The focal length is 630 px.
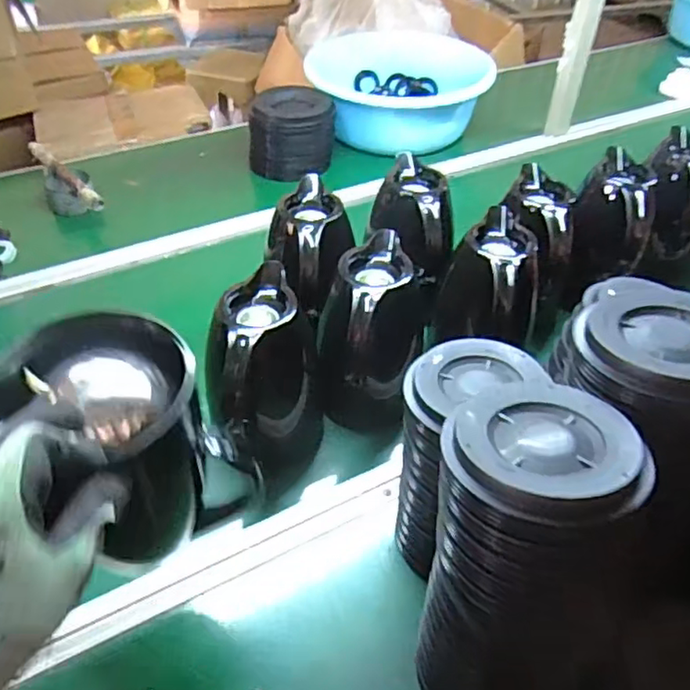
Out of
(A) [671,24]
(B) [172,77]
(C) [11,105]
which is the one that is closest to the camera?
(C) [11,105]

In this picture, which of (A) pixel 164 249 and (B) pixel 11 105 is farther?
(B) pixel 11 105

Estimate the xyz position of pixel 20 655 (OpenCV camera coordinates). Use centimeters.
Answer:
(-15.1, 14.5, 29.3)

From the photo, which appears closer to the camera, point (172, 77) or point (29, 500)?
point (29, 500)

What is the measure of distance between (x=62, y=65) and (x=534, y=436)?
1693mm

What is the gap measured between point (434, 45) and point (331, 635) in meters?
1.256

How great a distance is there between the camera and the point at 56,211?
1067 mm

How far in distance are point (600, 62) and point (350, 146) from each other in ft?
3.361

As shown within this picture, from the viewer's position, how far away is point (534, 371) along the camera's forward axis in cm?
52.8

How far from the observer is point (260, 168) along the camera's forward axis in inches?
47.90

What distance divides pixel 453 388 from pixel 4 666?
1.176 feet

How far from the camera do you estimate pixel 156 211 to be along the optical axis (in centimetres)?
116.7

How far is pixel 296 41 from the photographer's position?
1.909 m

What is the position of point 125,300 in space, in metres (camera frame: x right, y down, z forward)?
(-0.349, -0.072, 0.997)

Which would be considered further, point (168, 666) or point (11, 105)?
point (11, 105)

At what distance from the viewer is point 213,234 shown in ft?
3.341

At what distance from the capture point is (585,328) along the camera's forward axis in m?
0.445

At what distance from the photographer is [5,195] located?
1070 mm

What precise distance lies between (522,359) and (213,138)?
2.836 ft

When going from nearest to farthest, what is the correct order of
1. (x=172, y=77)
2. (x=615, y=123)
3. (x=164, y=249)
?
(x=164, y=249) < (x=615, y=123) < (x=172, y=77)

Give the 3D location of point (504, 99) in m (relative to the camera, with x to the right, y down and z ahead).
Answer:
(0.341, -0.523, 1.335)

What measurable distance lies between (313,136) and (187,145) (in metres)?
0.237

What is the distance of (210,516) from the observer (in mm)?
520
